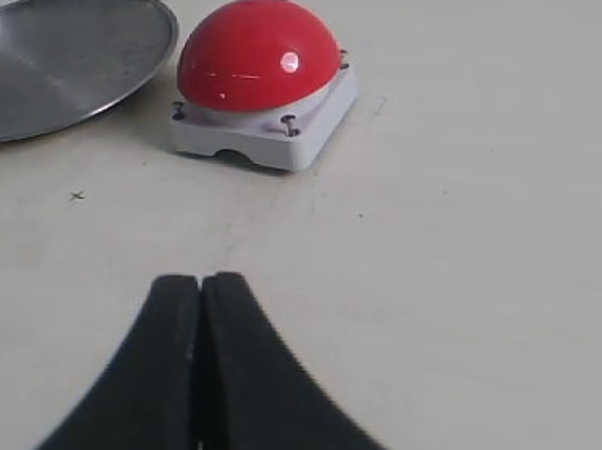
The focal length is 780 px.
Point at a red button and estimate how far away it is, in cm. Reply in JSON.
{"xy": [260, 53], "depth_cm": 41.5}
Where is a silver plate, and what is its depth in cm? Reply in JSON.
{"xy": [37, 65], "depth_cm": 58.3}
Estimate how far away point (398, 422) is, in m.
0.297
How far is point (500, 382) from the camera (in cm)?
30.3
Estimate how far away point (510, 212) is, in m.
0.374
